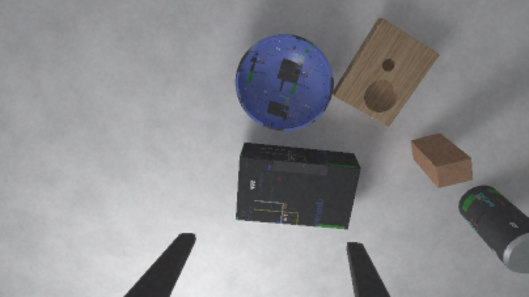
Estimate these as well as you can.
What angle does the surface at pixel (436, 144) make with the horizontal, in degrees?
90 degrees
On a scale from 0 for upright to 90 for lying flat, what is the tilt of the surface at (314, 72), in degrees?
53 degrees
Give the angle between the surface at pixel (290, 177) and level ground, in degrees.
0 degrees
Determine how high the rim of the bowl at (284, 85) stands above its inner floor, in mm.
33 mm
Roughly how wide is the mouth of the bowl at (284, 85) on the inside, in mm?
118 mm
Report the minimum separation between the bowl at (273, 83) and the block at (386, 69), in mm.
11 mm
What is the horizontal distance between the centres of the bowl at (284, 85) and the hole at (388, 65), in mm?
138 mm
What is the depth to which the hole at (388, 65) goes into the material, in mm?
14 mm
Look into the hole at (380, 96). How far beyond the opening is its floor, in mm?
17 mm
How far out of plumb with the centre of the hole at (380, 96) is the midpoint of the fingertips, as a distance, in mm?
134 mm
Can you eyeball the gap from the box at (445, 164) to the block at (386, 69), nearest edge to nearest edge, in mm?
51 mm
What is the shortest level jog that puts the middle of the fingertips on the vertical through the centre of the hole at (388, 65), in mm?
144 mm
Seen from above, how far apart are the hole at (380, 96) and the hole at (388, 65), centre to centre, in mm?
42 mm
